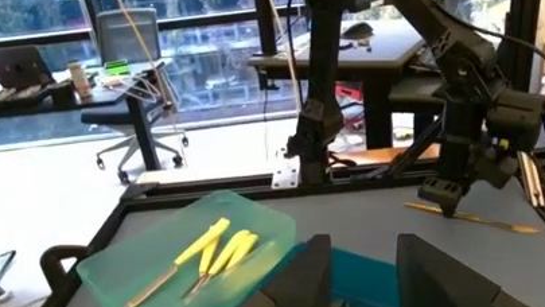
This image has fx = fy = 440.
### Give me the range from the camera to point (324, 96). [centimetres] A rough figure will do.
74 centimetres, roughly.

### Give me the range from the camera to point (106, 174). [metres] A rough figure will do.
About 3.11 metres from the camera.

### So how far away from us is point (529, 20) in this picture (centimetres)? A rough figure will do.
Roughly 65 centimetres from the viewpoint.

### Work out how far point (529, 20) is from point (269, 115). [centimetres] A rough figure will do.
Straight line: 302 centimetres.

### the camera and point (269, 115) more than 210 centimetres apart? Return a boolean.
true

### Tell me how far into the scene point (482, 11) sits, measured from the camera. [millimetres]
3357 millimetres from the camera.

